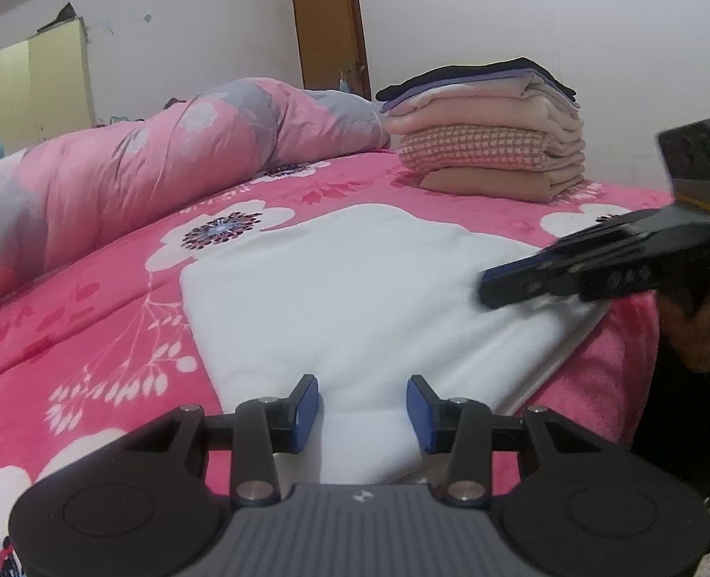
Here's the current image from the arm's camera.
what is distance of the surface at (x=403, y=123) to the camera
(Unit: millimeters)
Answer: ~564 mm
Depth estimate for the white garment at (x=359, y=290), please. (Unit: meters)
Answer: ~0.220 m
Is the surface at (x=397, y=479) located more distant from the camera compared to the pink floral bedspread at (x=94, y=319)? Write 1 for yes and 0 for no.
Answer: 0
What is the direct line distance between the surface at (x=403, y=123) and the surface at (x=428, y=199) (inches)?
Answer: ~5.9 in
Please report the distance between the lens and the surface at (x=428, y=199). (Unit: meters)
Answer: ~0.536 m
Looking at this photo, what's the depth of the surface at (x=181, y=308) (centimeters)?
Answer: ~32.0 cm
